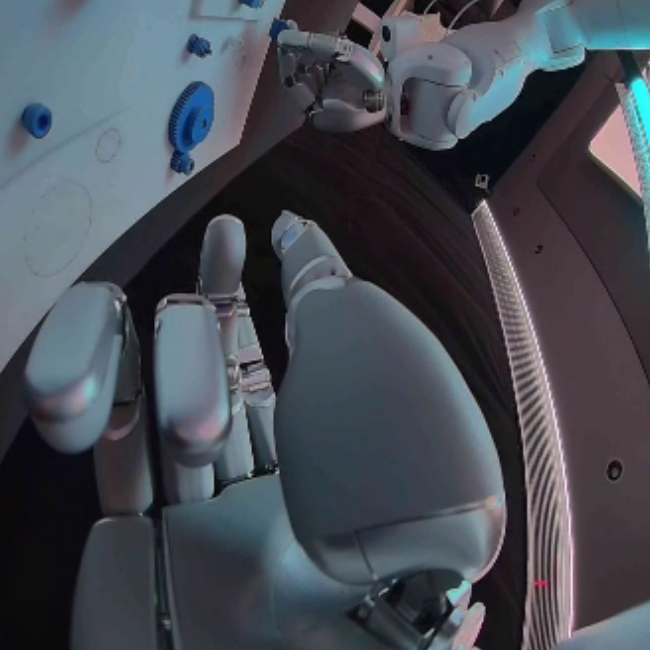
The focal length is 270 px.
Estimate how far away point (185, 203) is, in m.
0.356
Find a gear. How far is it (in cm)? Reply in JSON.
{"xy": [193, 109], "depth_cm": 21.5}
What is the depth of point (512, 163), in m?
2.193
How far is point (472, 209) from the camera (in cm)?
234.3
